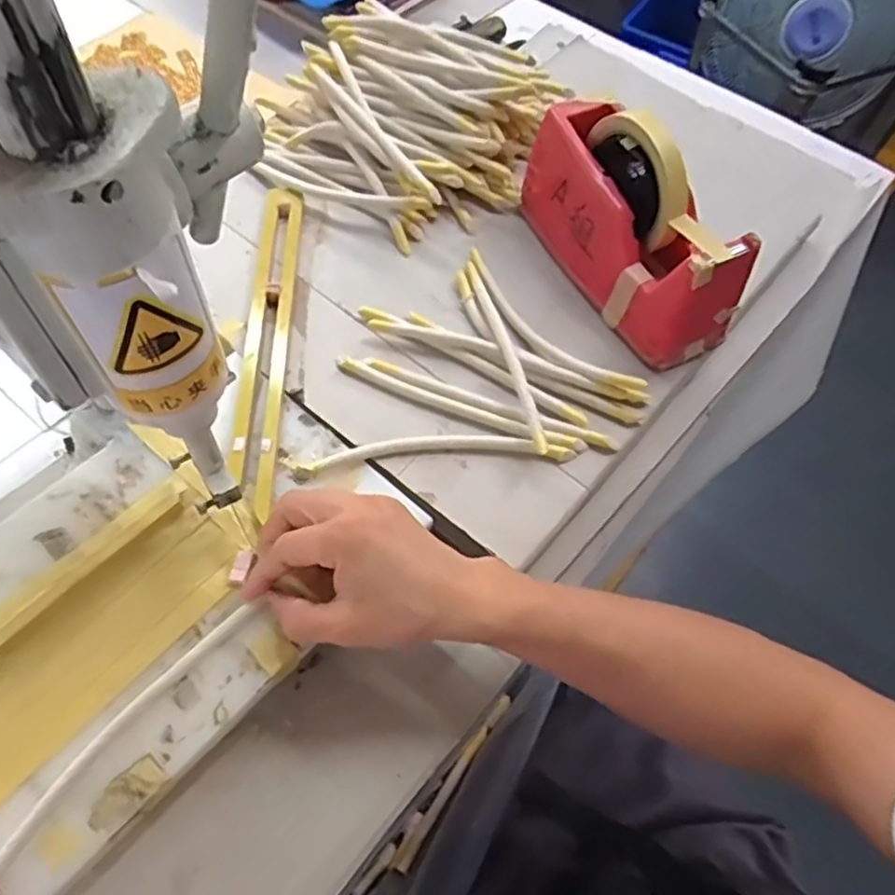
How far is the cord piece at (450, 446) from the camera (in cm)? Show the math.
Endpoints: (288, 468), (571, 448)
Actual size ≈ 19.6 cm
Size in the image = sqrt((571 - 288)^2 + (468 - 448)^2) = 284 px
Focal length ≈ 690 px
Distance from the camera = focal length * actual size / size in the image = 690 * 19.6 / 284 = 47.6 cm
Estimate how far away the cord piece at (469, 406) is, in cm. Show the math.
Endpoints: (339, 360), (608, 449)
Actual size ≈ 20.1 cm
Size in the image = sqrt((608 - 339)^2 + (449 - 360)^2) = 283 px
Distance from the camera = focal length * actual size / size in the image = 690 * 20.1 / 283 = 49.0 cm
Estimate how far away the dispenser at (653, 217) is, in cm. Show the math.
Endpoints: (542, 120), (726, 333)
Actual size ≈ 21.1 cm
Size in the image = sqrt((726 - 542)^2 + (333 - 120)^2) = 281 px
Distance from the camera = focal length * actual size / size in the image = 690 * 21.1 / 281 = 51.8 cm
